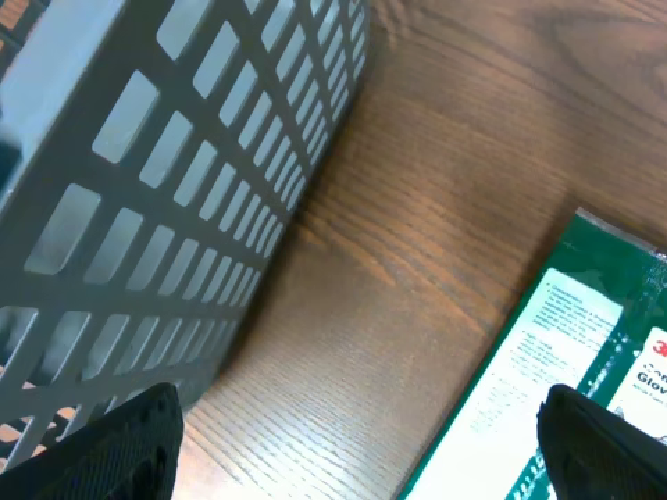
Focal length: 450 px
Moving forward 70 millimeters along where it's aimed, does the hand stay short of the package? Answer yes or no.
Answer:
Yes.
Please say if the package is on the left or right of the tool.
Answer:
Right.
